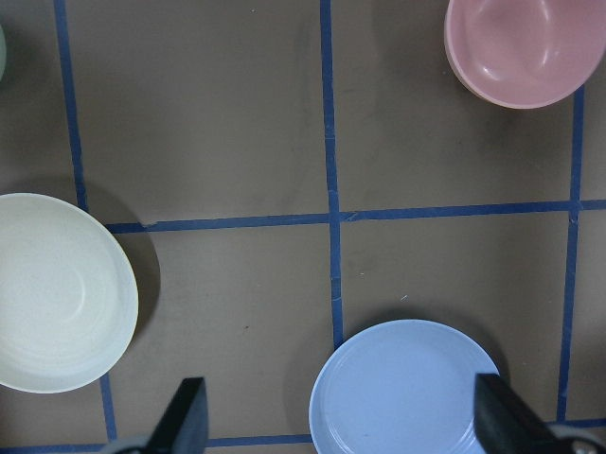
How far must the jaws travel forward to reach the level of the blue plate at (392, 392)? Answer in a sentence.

Counting only the direction the gripper points, the blue plate at (392, 392) is ahead of the jaw tips by 28.9 centimeters.

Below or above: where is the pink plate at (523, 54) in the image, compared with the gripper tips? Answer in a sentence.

In the image, the pink plate at (523, 54) is above the gripper tips.

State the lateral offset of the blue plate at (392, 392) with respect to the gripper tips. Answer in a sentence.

I need to move sideways to line up with the blue plate at (392, 392), and the move is 7.9 centimeters to the right.

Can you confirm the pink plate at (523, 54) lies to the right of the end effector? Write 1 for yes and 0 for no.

1

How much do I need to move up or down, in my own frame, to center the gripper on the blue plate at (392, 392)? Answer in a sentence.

The up/down move of the end effector in its own frame that lines it up with the blue plate at (392, 392) is 14.9 centimeters down.

